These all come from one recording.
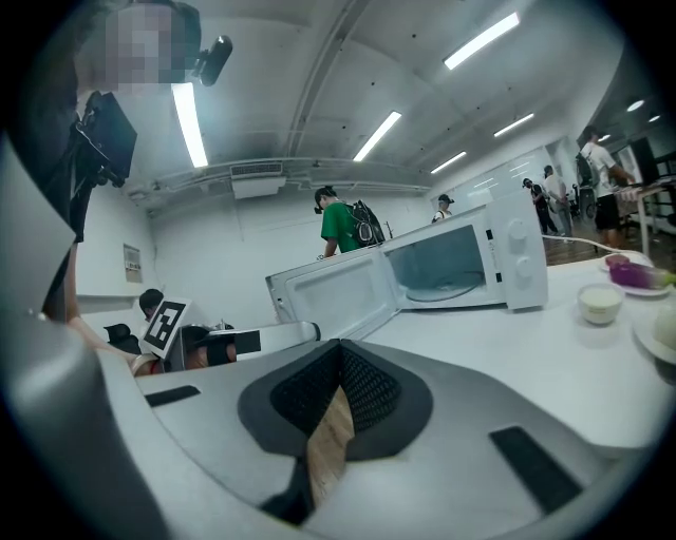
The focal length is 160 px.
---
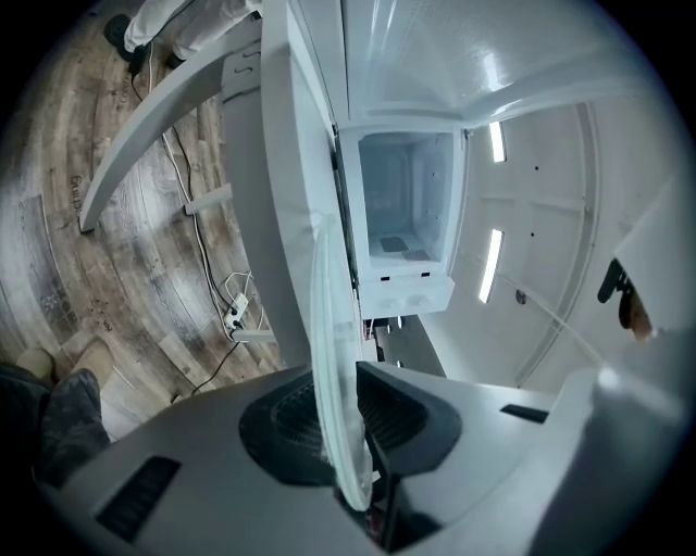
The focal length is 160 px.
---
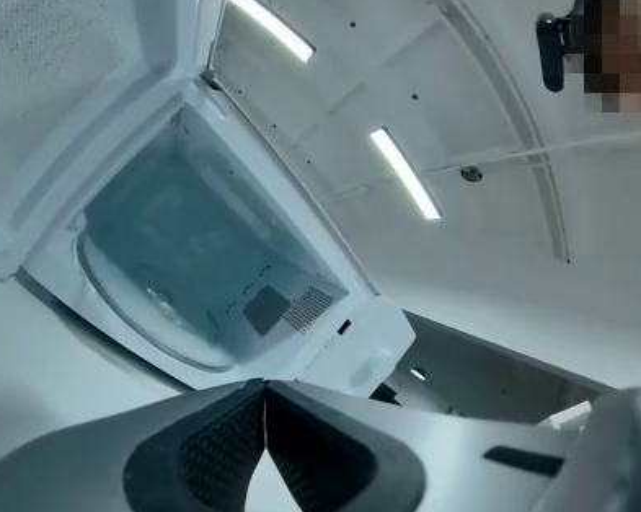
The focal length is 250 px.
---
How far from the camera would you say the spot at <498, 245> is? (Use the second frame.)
1.80m
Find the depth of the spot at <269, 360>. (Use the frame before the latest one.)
1.12m
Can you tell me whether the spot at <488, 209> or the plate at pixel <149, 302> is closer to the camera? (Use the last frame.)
The plate at pixel <149, 302>
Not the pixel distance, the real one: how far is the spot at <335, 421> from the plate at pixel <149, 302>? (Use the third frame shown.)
0.26m
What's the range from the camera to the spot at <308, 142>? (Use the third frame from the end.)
2.61m
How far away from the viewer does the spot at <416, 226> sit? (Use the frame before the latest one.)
0.50m
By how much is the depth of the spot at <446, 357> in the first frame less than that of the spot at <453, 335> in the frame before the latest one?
2.78m
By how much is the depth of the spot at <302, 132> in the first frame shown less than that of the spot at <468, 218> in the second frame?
1.07m
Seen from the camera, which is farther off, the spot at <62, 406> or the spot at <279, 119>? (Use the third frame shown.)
The spot at <279, 119>
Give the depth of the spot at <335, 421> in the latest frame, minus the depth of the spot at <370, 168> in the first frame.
-3.67m
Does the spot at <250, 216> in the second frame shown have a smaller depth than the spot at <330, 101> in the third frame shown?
Yes
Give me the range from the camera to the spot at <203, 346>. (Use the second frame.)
0.62m
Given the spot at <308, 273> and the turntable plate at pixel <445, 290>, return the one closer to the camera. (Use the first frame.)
The spot at <308, 273>
